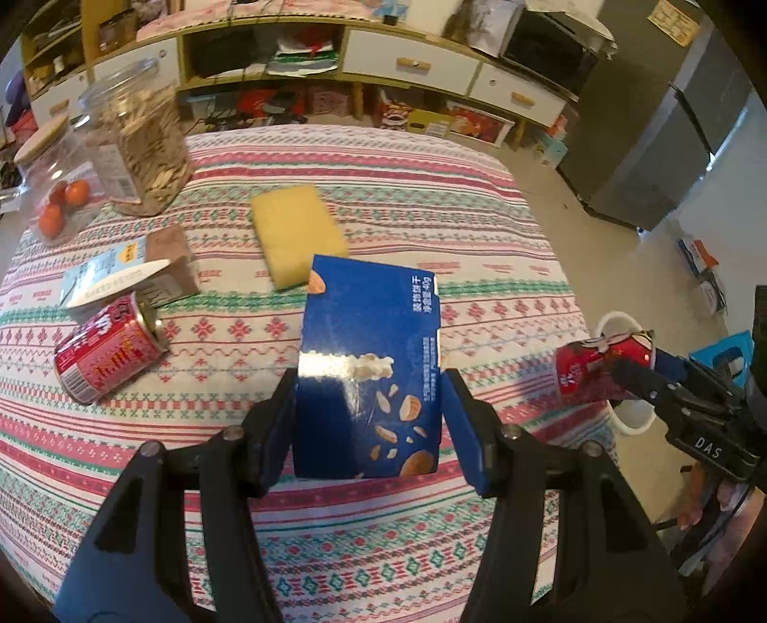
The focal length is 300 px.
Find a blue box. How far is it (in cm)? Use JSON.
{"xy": [368, 414], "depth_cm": 10.4}
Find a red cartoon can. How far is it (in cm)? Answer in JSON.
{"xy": [584, 381], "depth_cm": 16.0}
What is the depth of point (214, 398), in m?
0.170
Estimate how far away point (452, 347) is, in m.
0.228
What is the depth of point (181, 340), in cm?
18.1
